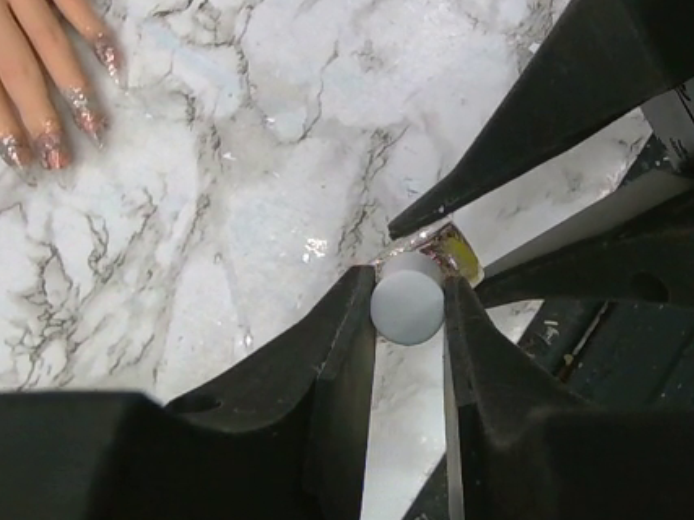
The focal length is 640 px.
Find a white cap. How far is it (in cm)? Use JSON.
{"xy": [408, 293], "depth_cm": 13.0}
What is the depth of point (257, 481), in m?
0.051
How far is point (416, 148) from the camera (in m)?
0.322
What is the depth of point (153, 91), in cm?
32.2
